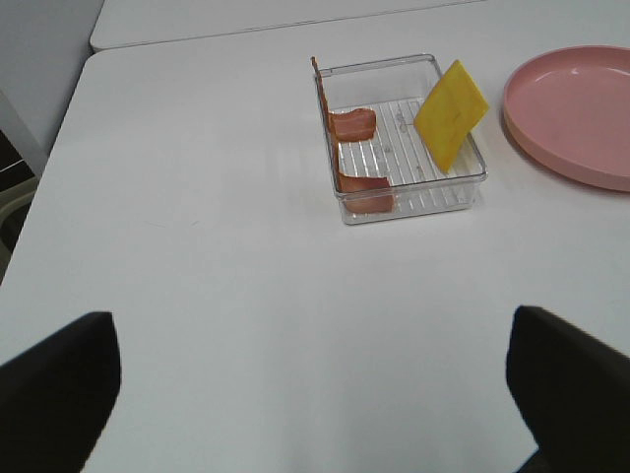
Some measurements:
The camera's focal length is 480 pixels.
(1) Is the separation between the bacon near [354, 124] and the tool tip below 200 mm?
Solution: no
